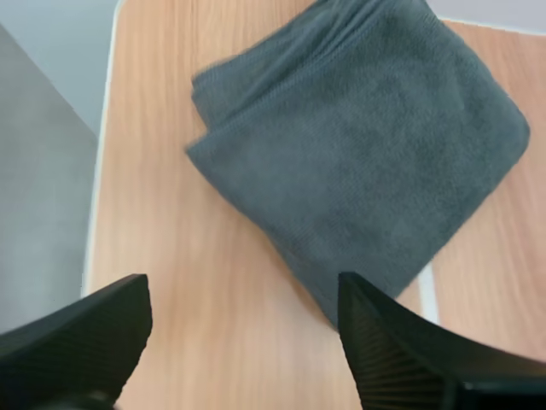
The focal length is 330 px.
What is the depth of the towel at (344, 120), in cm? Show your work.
Real span ≈ 20.3 cm
Edge pixels: (270, 36), (448, 239)
Span in the image = √((448 − 270)² + (239 − 36)²) = 270 px
Depth = focal length × real span / span in the image = 330 × 20.3 / 270 = 24.8 cm
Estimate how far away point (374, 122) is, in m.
0.247
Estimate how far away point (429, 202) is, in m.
0.242
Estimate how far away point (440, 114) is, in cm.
25.7
